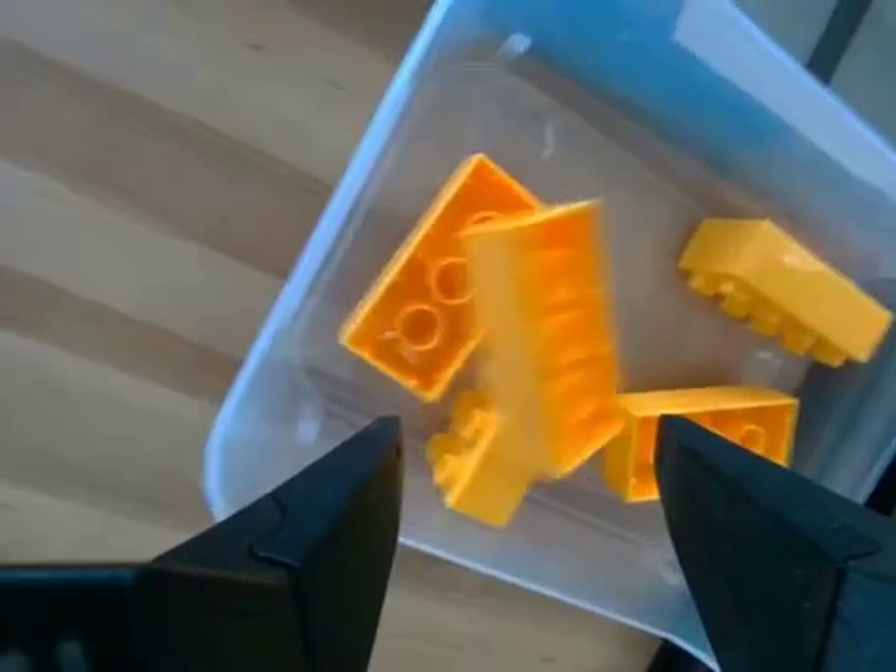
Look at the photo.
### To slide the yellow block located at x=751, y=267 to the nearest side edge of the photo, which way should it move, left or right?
right

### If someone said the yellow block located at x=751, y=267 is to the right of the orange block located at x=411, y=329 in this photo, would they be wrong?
no

